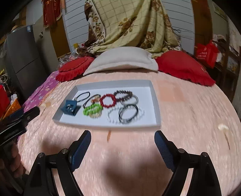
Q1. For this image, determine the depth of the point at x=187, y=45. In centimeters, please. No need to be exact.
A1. 77 cm

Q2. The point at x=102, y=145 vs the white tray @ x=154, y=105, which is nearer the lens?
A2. the point at x=102, y=145

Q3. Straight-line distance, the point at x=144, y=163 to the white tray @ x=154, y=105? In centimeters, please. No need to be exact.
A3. 17 cm

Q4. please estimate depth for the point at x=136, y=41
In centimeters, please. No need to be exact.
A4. 76 cm

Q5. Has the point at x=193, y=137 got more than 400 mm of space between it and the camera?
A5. no

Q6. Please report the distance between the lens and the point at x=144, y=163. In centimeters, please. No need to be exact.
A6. 17 cm

